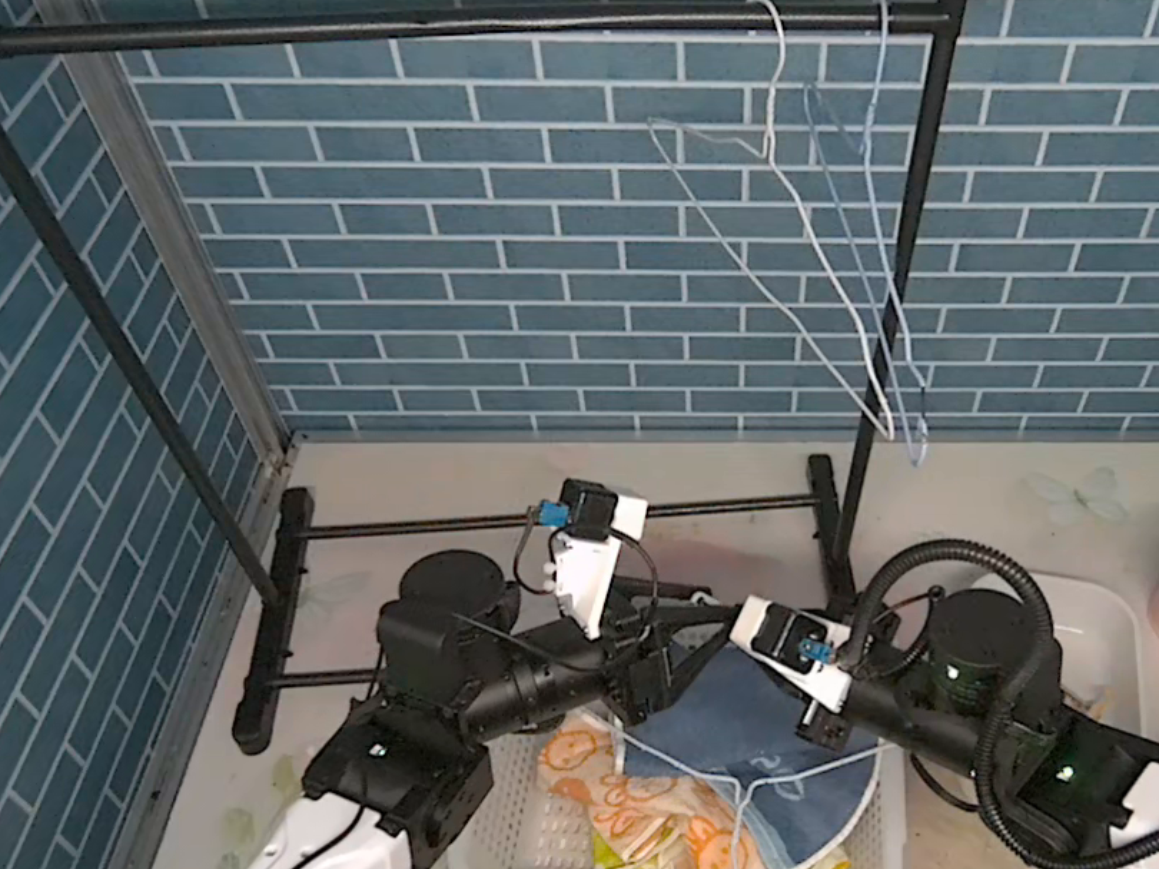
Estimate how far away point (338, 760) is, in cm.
57.2
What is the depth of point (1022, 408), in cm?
125.9
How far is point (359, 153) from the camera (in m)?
0.994
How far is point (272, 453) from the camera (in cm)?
125.7
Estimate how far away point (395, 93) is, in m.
0.942
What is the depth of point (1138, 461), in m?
1.235
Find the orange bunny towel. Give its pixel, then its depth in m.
(700, 833), 0.825 m
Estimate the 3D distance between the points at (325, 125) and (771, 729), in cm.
68.6
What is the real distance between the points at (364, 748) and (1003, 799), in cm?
35.3
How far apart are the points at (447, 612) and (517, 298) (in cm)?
63.4
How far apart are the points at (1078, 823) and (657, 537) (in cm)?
64.6
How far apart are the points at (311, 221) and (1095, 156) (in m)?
0.768
